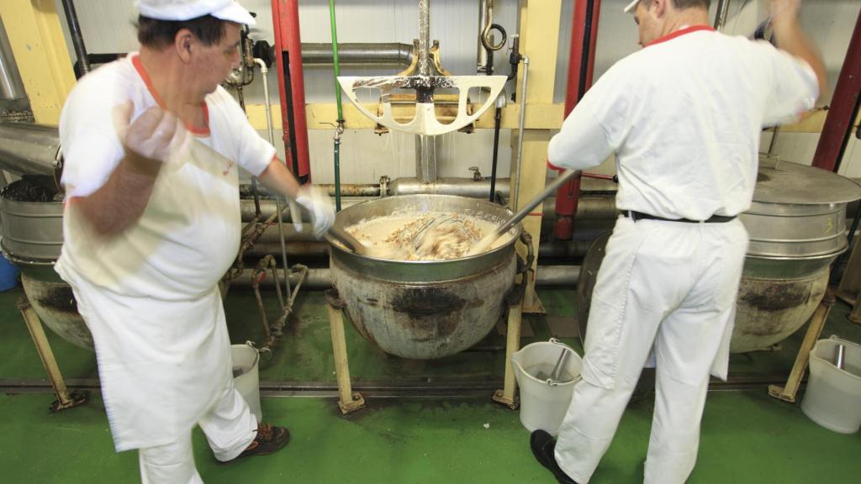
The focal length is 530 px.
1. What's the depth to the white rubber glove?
roughly 168 cm
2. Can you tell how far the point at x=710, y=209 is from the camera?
roughly 140 cm
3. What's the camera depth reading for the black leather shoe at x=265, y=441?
roughly 196 cm
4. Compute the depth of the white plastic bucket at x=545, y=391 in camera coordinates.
roughly 190 cm
